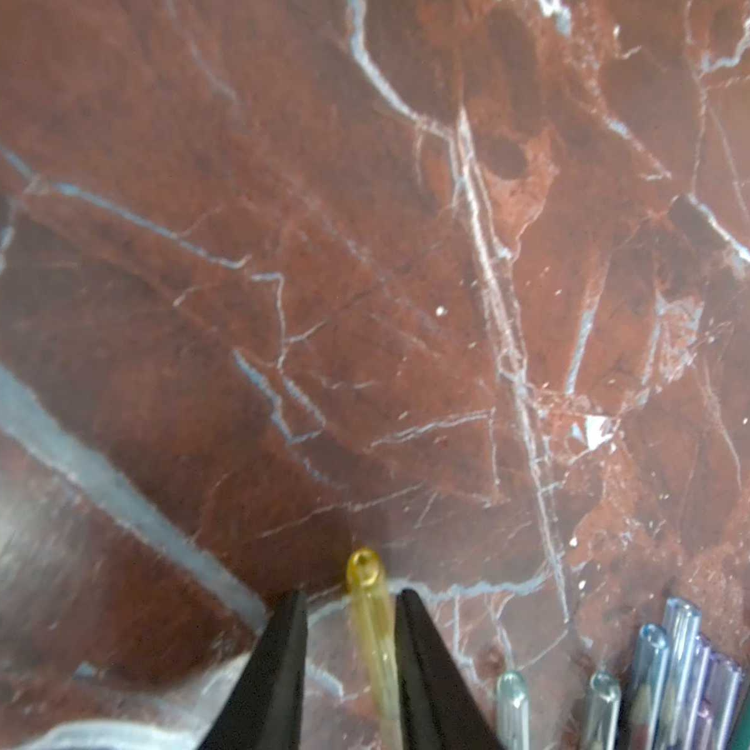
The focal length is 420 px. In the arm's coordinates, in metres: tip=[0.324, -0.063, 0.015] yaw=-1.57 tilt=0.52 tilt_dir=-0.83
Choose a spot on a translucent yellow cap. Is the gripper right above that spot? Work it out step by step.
Translucent yellow cap: at (372, 624)
Spot straight below the gripper: (339, 596)
Offset right in the image: about 0.008 m
Offset up in the image: about -0.008 m
Image right, in the arm's axes = (cos(yaw), sin(yaw)) = (cos(-1.57), sin(-1.57)) = (0.001, -1.000)
Image up, in the arm's axes = (-sin(yaw), cos(yaw)) = (1.000, 0.001)
Move = offset right * image right + offset up * image up = 0.008 * (0.001, -1.000) + (-0.008) * (1.000, 0.001) = (-0.008, -0.008) m
New position = tip + move = (0.324, -0.063) + (-0.008, -0.008) = (0.316, -0.071) m
Length of the move = sqrt((-0.008)^2 + (-0.008)^2) = 0.011 m
Lined up (within 0.02 m)? 0.011 < 0.02, so yes
